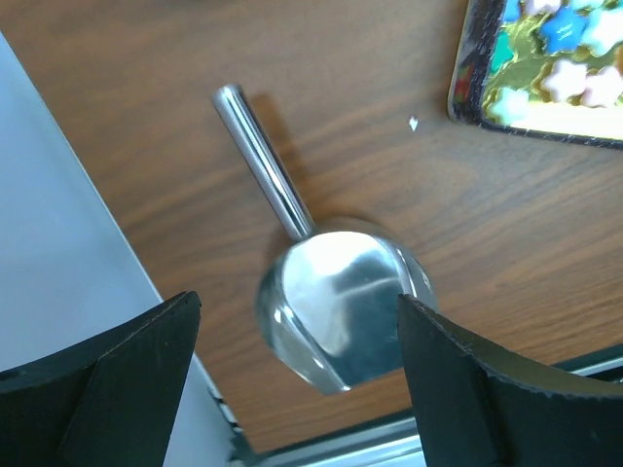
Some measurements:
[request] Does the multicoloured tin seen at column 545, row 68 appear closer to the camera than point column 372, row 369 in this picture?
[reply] yep
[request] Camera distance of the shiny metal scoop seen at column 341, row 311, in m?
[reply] It's 0.249 m away.
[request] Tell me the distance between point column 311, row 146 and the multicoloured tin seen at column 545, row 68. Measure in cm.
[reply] Estimated: 14.5 cm.
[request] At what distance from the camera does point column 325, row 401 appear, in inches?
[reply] 12.7 in from the camera.
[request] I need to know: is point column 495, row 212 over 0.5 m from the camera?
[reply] nope
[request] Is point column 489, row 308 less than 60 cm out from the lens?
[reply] yep
